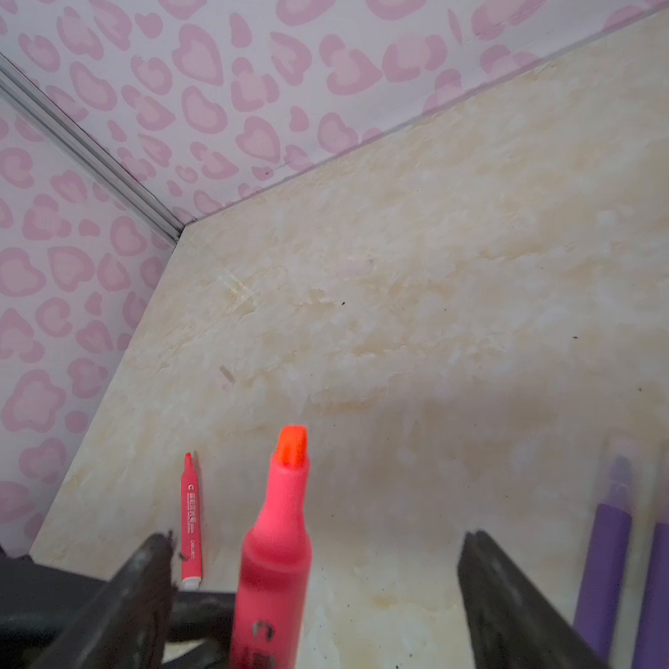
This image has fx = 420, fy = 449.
Query: Were the red pen located at 193,552 swapped with the purple pen located at 596,611, would the red pen located at 193,552 move toward the right side of the frame?
A) no
B) yes
Result: B
Query: If the pink pen located at 264,638 were mistakenly moved to exactly where the purple pen located at 596,611 is, would it shift to the right or left?
A) left
B) right
Result: B
